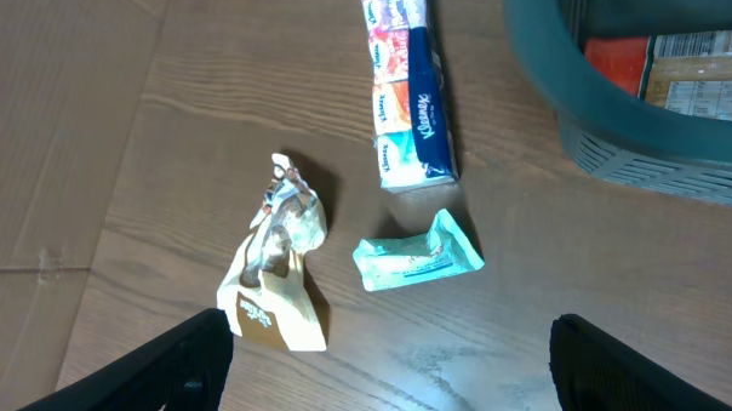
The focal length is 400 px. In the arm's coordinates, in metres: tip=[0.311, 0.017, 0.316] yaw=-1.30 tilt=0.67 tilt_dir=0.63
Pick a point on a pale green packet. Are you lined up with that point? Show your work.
Pale green packet: at (434, 255)
Going straight down, the gripper lands at: (474, 275)
Error right in the picture ≈ -0.033 m
Error up in the picture ≈ 0.020 m
Picture right, in the arm's axes = (cos(yaw), sin(yaw)) = (cos(-1.30), sin(-1.30)) = (0.267, -0.964)
Picture up, in the arm's axes = (-sin(yaw), cos(yaw)) = (0.964, 0.267)
Move = error right × picture right + error up × picture up = -0.033 × (0.267, -0.964) + 0.020 × (0.964, 0.267) = (0.010, 0.037) m
Target = tip + move = (0.311, 0.017) + (0.010, 0.037) = (0.321, 0.054) m
Distance to move = √(0.010² + 0.037²) = 0.038 m
Lined up (within 0.02 m)? 0.038 ≥ 0.02, so no
